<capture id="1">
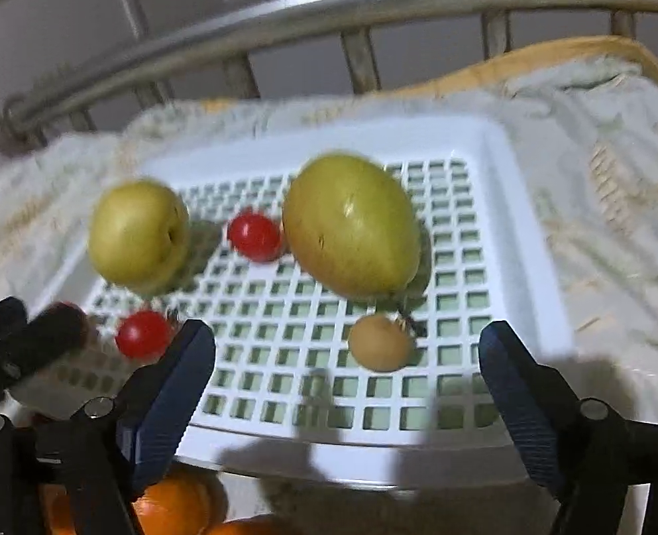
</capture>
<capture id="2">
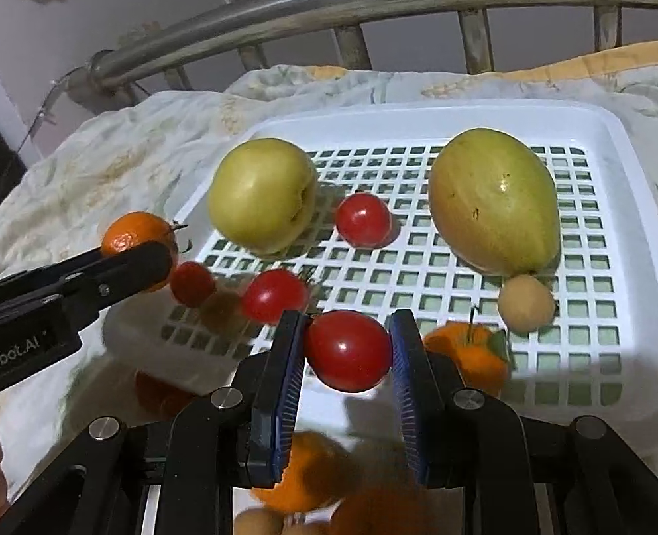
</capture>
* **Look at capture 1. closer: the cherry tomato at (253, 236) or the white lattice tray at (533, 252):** The white lattice tray.
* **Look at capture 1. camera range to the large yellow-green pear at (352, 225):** 17.8 cm.
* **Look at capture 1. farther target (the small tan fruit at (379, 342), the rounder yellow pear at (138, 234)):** The rounder yellow pear.
